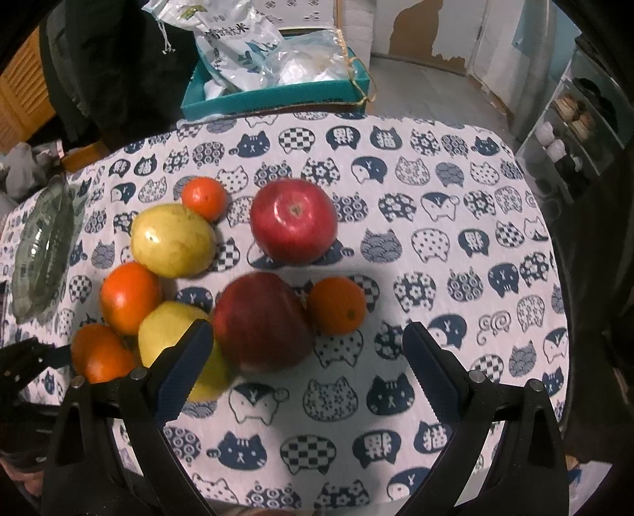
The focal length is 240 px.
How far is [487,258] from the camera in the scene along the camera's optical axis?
20.2cm

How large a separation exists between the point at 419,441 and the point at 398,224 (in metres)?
0.20

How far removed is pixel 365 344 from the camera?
189 millimetres

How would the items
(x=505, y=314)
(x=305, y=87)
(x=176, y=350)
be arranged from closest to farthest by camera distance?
(x=176, y=350) < (x=505, y=314) < (x=305, y=87)

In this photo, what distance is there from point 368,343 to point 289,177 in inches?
7.21

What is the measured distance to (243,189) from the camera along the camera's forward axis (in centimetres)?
25.0

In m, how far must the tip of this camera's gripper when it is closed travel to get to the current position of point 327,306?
0.04

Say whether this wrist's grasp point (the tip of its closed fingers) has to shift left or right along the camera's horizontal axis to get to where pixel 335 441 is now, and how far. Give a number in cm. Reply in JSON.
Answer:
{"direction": "right", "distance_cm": 2.0}

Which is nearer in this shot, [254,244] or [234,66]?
[254,244]

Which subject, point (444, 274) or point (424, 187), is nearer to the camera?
point (444, 274)

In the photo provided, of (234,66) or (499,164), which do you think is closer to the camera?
(499,164)

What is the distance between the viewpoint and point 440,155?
24.8cm

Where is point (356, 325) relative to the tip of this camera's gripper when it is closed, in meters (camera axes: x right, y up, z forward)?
(0.036, -0.014, 0.044)

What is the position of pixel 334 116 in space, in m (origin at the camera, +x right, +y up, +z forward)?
(0.033, 0.169, 0.259)

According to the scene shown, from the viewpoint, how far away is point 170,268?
0.572ft

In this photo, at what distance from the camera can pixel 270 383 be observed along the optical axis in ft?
0.58

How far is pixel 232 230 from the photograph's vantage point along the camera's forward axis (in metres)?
0.23

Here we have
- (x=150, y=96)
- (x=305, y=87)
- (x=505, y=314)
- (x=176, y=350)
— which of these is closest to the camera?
(x=176, y=350)

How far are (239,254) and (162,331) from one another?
10.7cm

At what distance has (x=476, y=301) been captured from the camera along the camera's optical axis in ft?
0.62

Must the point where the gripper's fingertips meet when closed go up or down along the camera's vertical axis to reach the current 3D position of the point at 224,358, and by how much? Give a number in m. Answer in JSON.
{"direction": "down", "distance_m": 0.035}

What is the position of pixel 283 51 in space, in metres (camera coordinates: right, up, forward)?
(-0.044, 0.383, 0.335)

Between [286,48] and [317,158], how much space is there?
29.2cm

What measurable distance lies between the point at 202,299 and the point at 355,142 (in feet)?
0.75

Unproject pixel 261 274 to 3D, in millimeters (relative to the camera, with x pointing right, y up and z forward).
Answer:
(-30, -12, 164)

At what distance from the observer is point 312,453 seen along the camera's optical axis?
139 millimetres

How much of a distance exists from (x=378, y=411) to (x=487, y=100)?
5.594ft
